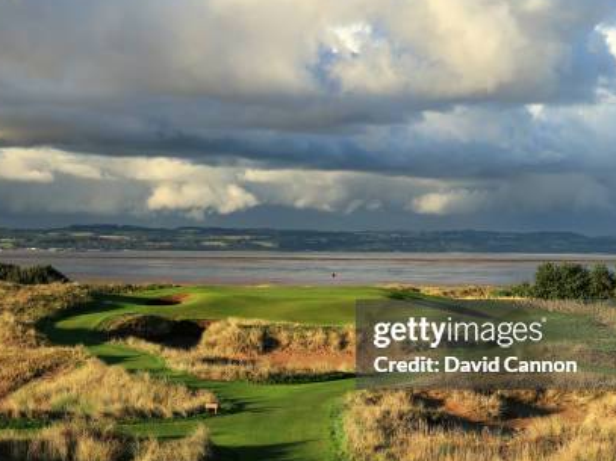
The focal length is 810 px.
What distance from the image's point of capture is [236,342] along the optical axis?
114 ft

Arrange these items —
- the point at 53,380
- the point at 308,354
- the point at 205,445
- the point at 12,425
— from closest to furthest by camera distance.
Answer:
1. the point at 205,445
2. the point at 12,425
3. the point at 53,380
4. the point at 308,354

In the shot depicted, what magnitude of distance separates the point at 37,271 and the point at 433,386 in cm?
5141

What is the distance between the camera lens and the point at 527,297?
56381mm

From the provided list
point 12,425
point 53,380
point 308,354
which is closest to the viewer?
point 12,425

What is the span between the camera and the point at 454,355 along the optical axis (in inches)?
1136

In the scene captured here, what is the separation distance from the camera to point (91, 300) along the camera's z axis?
1743 inches

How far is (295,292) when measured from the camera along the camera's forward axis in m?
50.7

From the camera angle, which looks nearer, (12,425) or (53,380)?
(12,425)

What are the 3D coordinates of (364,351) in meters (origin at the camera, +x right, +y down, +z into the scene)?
(2.38, 5.16, 34.51)

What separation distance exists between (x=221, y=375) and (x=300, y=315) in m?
16.1

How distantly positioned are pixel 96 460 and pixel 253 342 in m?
20.2

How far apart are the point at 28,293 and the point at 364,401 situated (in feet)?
99.7

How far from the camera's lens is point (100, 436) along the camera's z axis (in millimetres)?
15917

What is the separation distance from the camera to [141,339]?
35580mm

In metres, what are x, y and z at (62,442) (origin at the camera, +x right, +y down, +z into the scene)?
(-4.70, 4.06, 15.26)

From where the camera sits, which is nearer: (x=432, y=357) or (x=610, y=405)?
(x=610, y=405)

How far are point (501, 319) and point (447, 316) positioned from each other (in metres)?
2.43

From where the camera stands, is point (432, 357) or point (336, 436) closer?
point (336, 436)

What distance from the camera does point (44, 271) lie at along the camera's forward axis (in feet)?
221

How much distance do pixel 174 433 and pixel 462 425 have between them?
692 centimetres

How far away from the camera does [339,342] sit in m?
35.6

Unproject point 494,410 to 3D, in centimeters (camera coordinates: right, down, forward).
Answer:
(489, 475, 2147)
